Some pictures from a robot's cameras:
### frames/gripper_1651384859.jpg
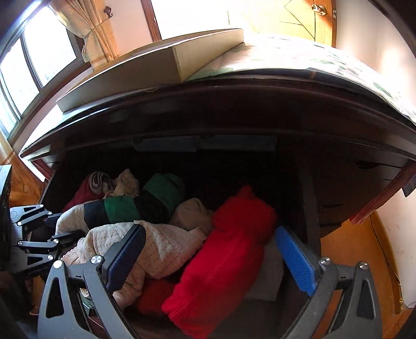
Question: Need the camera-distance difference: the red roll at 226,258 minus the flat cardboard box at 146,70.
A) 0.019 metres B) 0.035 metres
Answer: B

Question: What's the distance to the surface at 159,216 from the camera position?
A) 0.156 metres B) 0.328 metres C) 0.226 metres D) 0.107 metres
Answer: A

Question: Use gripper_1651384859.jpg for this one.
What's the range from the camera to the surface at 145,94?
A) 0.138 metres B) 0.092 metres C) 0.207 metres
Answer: B

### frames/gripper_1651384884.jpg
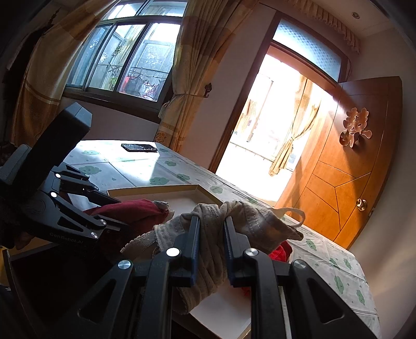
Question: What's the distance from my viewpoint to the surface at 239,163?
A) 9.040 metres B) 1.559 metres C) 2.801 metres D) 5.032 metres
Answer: C

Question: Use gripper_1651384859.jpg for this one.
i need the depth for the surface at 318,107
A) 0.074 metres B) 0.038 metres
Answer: A

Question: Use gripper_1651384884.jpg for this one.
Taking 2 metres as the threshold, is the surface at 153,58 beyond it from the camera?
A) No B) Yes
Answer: A

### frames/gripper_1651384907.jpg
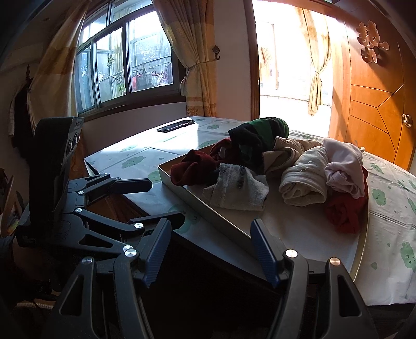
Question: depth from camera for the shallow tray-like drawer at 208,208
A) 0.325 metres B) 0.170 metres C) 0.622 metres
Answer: B

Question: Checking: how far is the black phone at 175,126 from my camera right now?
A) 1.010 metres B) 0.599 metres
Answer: B

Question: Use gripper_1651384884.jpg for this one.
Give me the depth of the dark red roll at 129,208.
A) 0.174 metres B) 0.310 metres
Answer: A

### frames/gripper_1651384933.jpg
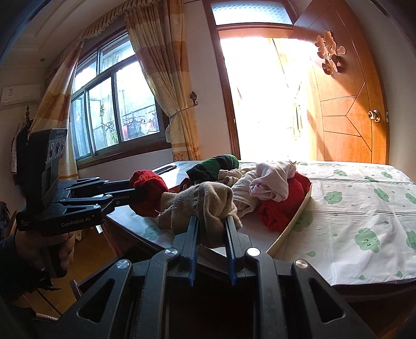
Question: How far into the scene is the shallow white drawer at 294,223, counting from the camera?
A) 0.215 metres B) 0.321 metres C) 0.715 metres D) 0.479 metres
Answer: A

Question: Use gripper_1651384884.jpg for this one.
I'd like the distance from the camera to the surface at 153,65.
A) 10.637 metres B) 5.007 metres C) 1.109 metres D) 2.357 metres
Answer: C

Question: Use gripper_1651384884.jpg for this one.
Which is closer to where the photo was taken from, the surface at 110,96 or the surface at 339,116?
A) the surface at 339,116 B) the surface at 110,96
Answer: A

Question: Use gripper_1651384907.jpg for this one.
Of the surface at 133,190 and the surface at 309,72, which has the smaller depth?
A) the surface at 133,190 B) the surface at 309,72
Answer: A

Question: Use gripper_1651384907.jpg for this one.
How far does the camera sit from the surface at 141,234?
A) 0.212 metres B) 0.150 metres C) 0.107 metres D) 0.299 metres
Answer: C

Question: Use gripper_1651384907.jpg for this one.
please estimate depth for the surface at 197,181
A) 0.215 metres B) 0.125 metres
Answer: A

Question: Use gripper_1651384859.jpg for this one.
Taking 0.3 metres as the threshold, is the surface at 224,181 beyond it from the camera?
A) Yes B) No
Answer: B

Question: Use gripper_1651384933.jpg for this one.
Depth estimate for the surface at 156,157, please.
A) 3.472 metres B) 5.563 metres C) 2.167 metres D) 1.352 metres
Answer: D

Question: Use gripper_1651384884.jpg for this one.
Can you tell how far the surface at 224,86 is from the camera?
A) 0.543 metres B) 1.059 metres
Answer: B

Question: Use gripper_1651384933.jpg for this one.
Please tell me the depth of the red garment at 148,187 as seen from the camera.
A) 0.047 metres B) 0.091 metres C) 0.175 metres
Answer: C

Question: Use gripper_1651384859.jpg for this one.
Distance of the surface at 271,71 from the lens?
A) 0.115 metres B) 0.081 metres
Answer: B

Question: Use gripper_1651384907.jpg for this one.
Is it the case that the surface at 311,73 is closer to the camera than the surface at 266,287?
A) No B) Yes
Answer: A

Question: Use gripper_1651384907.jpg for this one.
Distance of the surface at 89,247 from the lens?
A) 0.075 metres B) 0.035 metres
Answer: A

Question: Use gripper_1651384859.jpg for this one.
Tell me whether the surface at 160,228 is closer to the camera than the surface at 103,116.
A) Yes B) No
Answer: B

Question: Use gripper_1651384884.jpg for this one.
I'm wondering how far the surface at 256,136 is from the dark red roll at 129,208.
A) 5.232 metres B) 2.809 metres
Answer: B

